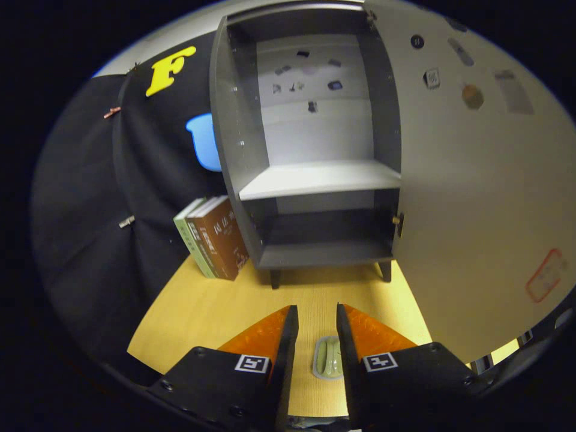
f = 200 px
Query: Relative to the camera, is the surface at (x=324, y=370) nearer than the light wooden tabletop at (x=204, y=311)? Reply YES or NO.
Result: YES
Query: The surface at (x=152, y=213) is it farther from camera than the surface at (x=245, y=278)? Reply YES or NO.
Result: YES
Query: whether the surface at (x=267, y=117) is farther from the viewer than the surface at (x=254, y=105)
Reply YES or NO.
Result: YES
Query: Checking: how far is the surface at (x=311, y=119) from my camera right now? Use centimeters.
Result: 53.1
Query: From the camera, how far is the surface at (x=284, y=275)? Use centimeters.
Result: 53.9
